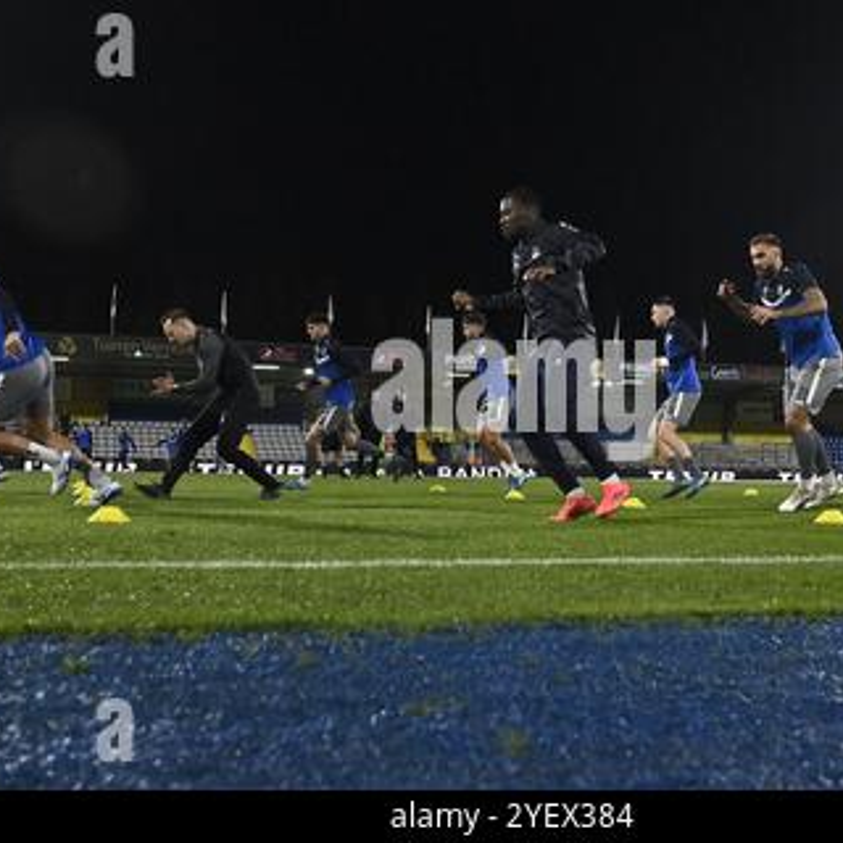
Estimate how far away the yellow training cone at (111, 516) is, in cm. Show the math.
Edges: (87, 517), (130, 518)
Physical size ≈ 28.2 cm
Size in the image = √((130 − 87)² + (518 − 517)²) = 43 px
Focal length ≈ 910 px
Depth = focal length × physical size / size in the image = 910 × 28.2 / 43 = 596.8 cm
